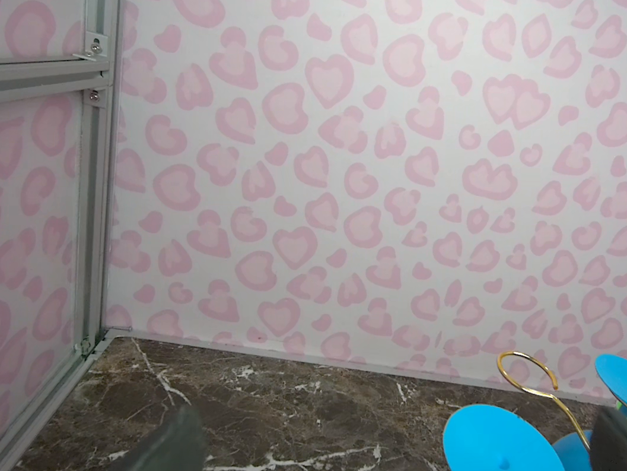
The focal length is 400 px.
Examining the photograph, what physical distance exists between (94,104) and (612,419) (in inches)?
26.00

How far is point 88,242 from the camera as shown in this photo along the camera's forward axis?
68.1 cm

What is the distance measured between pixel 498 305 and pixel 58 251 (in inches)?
28.35

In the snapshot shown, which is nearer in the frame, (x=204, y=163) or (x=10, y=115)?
(x=10, y=115)

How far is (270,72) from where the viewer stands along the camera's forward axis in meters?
0.60

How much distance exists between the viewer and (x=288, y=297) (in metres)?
0.74

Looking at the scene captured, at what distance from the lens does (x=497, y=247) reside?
686 mm

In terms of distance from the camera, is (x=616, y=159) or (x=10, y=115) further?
(x=616, y=159)

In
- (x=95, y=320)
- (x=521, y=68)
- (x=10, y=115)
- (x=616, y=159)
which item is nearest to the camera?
(x=10, y=115)

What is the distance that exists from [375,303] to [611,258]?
0.47 meters

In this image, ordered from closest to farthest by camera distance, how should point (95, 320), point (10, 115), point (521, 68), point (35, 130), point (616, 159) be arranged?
point (10, 115) → point (35, 130) → point (521, 68) → point (616, 159) → point (95, 320)

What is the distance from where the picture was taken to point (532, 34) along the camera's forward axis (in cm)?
55.4

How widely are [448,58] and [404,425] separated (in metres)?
0.55

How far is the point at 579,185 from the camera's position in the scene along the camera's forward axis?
634mm

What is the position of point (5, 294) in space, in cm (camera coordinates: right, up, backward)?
(-35.6, -6.2, -56.5)

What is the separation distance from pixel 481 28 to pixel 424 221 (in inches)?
12.12

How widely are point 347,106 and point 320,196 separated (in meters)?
0.14

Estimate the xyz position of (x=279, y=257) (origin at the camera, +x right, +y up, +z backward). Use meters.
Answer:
(-0.051, -0.033, -0.712)

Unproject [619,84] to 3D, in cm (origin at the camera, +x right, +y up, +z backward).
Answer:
(51.3, 23.6, -56.7)

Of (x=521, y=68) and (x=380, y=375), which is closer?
(x=521, y=68)

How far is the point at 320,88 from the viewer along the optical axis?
1.989ft

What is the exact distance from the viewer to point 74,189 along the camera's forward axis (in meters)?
0.64

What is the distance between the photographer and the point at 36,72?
17.98 inches
